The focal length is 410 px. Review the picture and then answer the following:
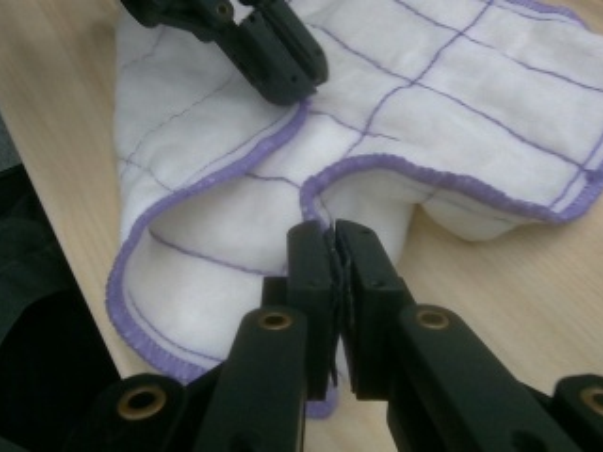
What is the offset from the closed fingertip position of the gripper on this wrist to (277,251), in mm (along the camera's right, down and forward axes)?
(-14, 3, 36)

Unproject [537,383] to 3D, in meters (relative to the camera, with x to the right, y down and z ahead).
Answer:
(0.078, 0.052, 0.137)

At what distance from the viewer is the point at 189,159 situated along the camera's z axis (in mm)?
171

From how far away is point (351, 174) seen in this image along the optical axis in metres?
0.164

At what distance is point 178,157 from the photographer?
0.172 meters

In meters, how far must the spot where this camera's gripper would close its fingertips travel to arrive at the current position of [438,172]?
0.065

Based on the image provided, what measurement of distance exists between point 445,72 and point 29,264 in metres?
0.267

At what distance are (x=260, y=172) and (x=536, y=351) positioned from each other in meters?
0.120

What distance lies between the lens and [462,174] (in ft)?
0.541

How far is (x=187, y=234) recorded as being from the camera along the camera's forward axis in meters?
0.154

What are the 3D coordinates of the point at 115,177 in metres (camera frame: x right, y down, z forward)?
(-0.083, -0.022, 0.181)

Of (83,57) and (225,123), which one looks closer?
(225,123)

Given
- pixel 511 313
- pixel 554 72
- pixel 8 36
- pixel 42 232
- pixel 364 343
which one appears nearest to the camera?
pixel 364 343

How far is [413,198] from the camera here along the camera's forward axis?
0.160m

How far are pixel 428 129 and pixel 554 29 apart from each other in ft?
0.345

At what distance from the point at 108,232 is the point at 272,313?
0.123 metres

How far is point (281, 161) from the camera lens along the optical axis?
0.172 meters

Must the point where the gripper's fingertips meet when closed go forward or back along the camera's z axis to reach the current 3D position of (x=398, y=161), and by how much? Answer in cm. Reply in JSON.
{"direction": "forward", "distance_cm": 4.6}

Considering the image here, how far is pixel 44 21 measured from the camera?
233 millimetres

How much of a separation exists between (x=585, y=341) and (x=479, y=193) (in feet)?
0.202

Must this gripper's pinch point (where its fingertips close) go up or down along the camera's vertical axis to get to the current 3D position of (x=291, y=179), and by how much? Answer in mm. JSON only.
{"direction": "up", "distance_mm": 25}

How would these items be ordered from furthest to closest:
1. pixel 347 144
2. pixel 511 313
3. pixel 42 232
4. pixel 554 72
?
1. pixel 42 232
2. pixel 554 72
3. pixel 347 144
4. pixel 511 313

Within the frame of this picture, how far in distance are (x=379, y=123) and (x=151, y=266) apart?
0.366 feet

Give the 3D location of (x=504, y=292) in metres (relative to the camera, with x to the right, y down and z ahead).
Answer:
(0.074, 0.024, 0.151)

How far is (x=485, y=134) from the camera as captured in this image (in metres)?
0.181

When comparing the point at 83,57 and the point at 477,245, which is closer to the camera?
the point at 477,245

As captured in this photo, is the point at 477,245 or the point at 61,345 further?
the point at 61,345
